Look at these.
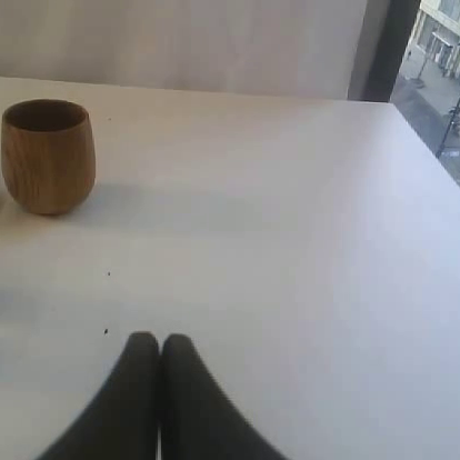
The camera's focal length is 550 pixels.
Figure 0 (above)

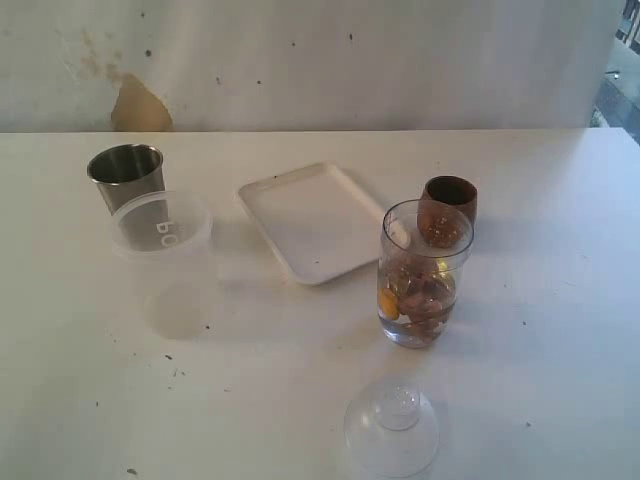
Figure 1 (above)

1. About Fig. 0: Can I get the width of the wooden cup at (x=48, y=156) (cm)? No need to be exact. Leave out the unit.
7
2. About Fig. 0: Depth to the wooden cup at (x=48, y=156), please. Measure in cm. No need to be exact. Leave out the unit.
42
